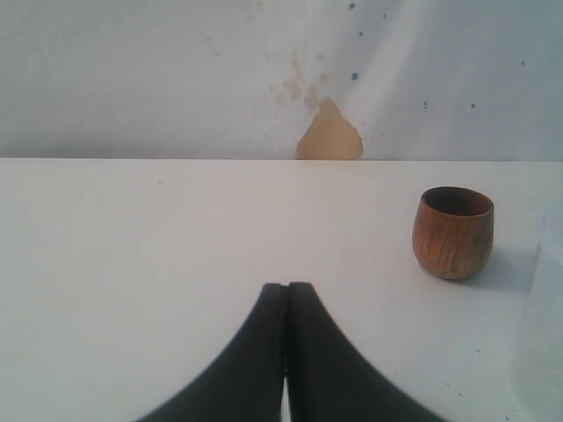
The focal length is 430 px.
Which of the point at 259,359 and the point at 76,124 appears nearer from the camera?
the point at 259,359

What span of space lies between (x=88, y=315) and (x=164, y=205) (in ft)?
0.726

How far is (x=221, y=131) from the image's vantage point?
77.1cm

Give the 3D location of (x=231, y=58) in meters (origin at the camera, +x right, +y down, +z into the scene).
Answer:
(-0.079, -0.218, 0.711)

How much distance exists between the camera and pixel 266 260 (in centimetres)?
47.2

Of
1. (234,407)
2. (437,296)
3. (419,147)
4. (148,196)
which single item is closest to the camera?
(234,407)

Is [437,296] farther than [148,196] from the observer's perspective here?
No

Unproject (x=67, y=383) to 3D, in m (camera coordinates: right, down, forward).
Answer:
(-0.160, 0.145, 0.330)

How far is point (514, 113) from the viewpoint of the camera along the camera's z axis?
723 mm

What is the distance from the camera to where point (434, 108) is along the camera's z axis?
730 millimetres

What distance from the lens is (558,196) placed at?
605 millimetres

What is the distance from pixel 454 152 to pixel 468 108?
0.261 feet

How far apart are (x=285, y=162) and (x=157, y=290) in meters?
0.370

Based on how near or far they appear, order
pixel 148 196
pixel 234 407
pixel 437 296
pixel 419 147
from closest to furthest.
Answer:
pixel 234 407, pixel 437 296, pixel 148 196, pixel 419 147

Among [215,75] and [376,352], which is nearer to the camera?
[376,352]

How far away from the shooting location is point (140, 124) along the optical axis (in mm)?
772

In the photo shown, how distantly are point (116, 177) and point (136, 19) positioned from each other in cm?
25.1

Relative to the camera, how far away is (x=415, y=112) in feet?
2.411

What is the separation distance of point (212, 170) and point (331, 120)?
22.2 centimetres

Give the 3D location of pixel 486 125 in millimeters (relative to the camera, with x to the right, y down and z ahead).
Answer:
(349, -112, 736)

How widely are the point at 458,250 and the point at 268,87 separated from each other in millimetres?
439

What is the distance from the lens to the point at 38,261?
479 mm

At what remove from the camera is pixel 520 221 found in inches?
21.28
